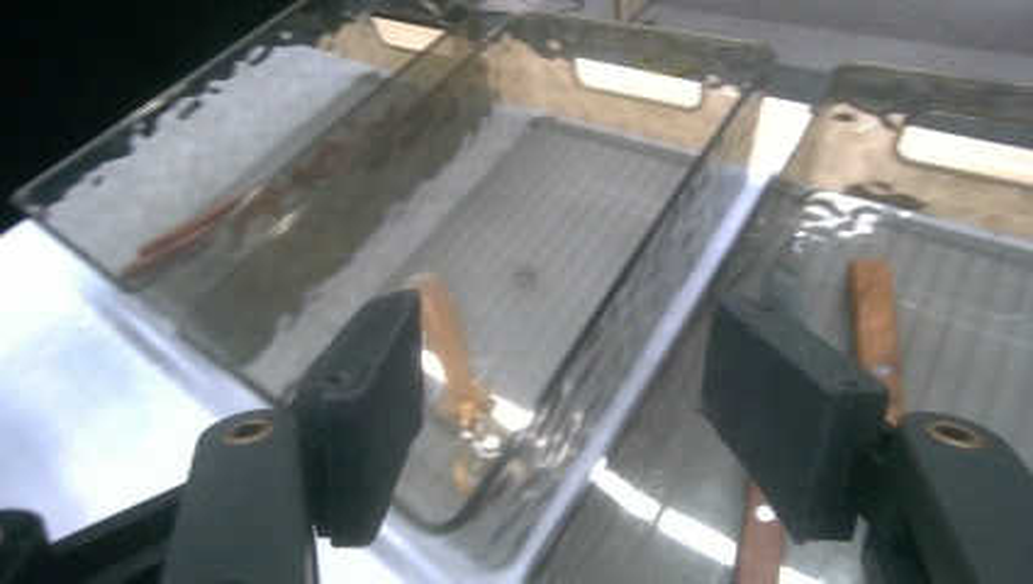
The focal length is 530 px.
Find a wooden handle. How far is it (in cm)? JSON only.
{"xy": [870, 271], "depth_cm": 25.1}
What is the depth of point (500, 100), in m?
0.343
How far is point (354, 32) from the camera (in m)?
0.436
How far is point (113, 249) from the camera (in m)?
0.352
